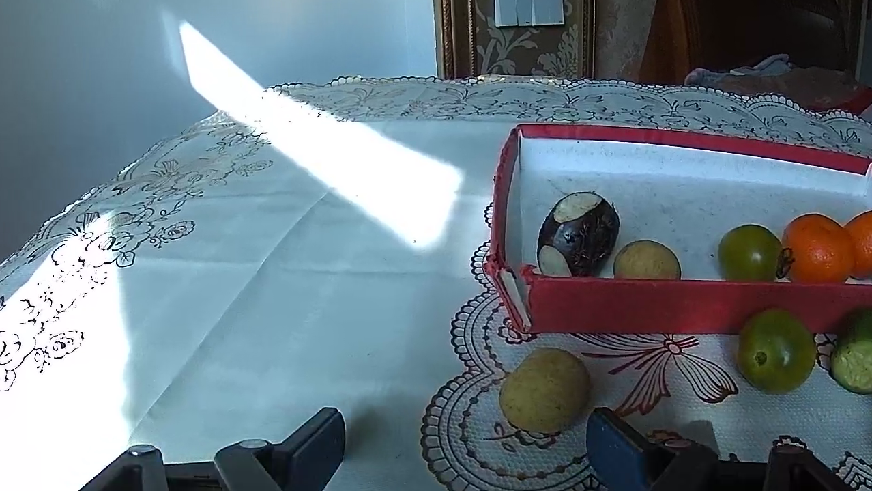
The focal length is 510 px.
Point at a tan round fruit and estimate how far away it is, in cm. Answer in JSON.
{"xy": [546, 393], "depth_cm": 15.9}
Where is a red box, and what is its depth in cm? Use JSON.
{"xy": [720, 183], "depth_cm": 33.8}
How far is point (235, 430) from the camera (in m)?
0.170
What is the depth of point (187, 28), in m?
0.636
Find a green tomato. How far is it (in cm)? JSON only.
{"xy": [777, 349], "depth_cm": 16.6}
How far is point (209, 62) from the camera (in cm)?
68.6
